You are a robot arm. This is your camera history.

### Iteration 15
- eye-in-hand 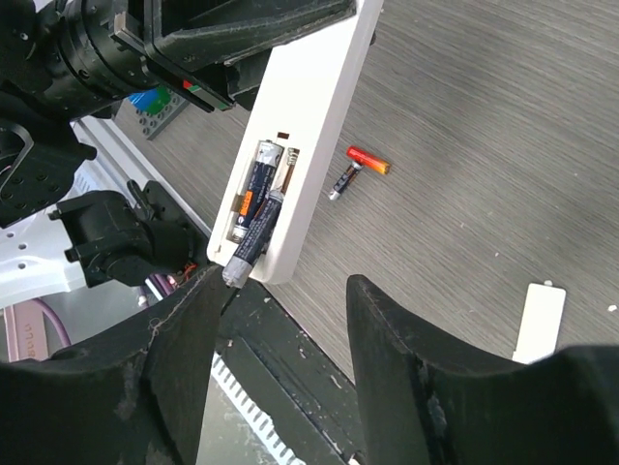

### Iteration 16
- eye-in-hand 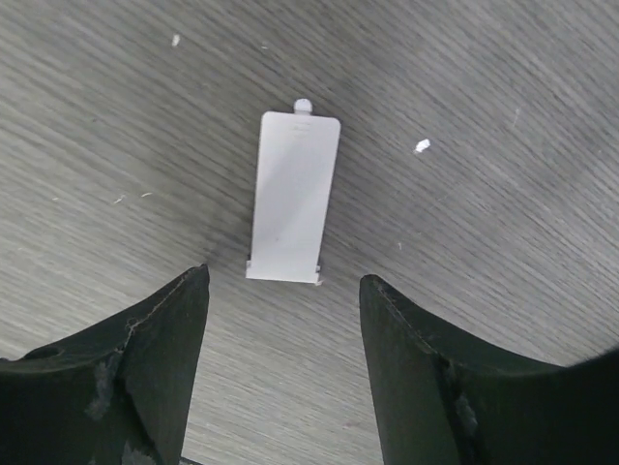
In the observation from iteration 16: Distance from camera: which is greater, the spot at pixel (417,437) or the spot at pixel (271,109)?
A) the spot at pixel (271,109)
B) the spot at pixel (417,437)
A
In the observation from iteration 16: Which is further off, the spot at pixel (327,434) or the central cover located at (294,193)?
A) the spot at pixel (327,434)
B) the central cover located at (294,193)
A
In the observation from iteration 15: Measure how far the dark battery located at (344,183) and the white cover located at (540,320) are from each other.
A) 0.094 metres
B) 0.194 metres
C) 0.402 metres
B
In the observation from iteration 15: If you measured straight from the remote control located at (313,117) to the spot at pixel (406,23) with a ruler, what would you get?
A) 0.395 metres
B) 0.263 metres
B
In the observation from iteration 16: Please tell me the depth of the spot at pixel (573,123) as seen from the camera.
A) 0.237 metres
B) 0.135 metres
B
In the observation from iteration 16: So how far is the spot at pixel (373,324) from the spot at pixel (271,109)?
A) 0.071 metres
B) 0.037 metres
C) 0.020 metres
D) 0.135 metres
A
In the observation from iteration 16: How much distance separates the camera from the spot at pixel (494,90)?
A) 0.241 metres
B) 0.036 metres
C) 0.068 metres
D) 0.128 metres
D
